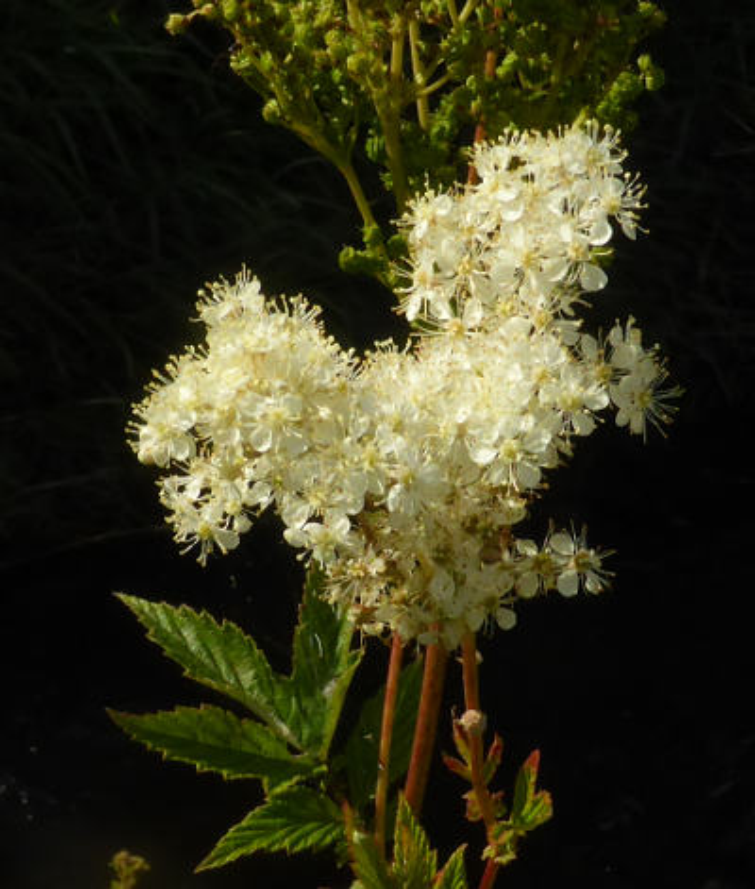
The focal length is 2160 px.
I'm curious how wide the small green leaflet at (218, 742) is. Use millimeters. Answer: 9
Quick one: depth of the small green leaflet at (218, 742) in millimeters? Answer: 316
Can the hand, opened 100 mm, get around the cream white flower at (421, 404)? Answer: Yes
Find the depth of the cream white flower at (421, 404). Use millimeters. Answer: 271
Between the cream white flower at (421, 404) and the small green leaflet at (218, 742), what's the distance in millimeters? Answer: 72
